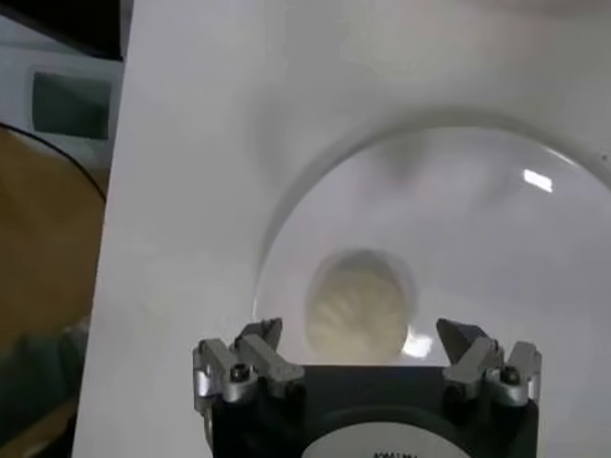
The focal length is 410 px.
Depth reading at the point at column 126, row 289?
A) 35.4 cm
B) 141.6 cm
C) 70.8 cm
A
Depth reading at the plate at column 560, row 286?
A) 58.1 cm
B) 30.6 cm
B
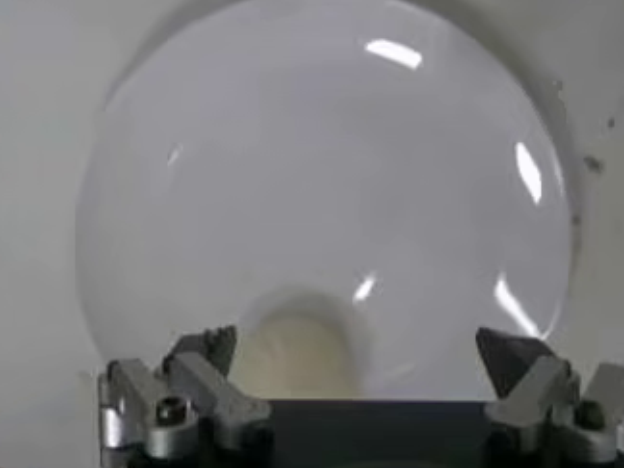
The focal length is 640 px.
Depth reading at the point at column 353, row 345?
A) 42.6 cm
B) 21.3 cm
A
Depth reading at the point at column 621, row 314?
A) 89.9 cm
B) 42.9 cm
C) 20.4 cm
B
